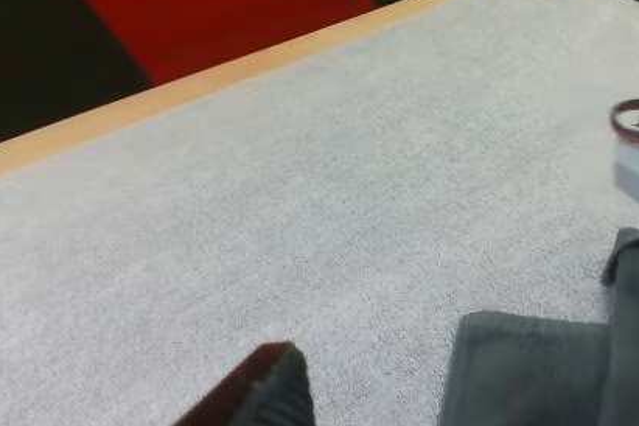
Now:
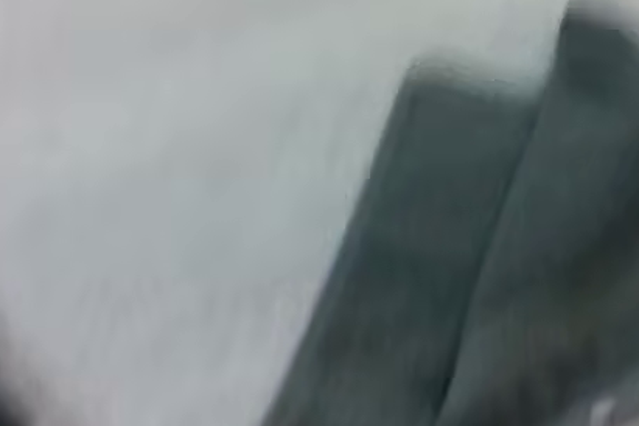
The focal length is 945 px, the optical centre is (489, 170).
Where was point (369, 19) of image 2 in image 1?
[422, 359]
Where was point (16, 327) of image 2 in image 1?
out of view
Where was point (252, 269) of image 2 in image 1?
out of view
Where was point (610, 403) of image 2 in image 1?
out of view
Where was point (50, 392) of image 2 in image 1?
out of view
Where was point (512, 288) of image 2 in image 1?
out of view
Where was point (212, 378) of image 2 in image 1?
out of view
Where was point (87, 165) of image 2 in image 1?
out of view
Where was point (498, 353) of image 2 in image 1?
out of view
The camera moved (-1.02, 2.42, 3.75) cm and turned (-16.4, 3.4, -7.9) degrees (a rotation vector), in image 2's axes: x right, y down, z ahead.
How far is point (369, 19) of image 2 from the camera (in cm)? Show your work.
In image 1: (422, 359)
Lens distortion: small
With the camera's turn undone = (422, 359) rotated by (16.4, -3.4, 7.9) degrees = (360, 72)
Parallax in y = 72 - 19 = 53 px
Pixels from centre = 72 - 170 = -98 px
Depth = (focal length * move down - pixels from centre * move ahead) / parallax = (945 * 2.42 - (-98) * 3.75) / 53 = (2286.9 - (-367.5)) / 53 = 2654.4 / 53 = 50.1 cm
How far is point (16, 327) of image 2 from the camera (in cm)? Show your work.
In image 1: out of view, so can't triangulate
Depth: about 37.6 cm
